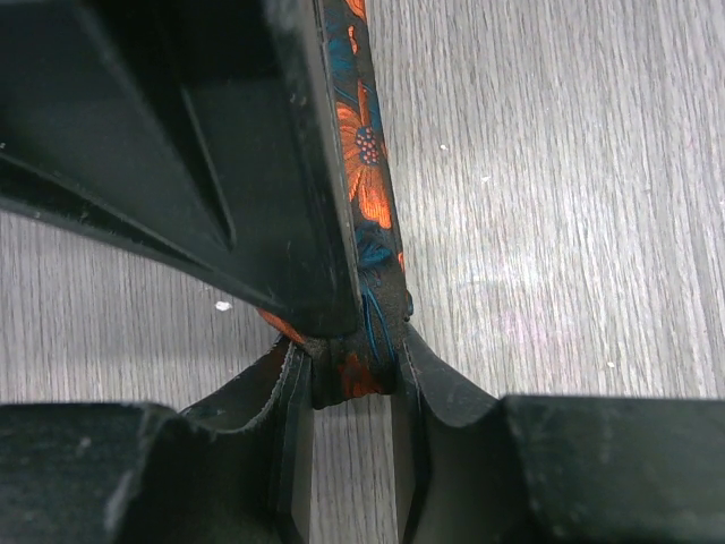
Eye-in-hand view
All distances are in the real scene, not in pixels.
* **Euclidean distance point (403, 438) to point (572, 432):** 7.0 cm
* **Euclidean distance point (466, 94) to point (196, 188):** 11.5 cm
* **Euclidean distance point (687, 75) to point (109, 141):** 17.9 cm
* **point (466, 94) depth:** 15.8 cm
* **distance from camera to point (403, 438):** 9.8 cm
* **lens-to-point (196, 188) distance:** 7.7 cm
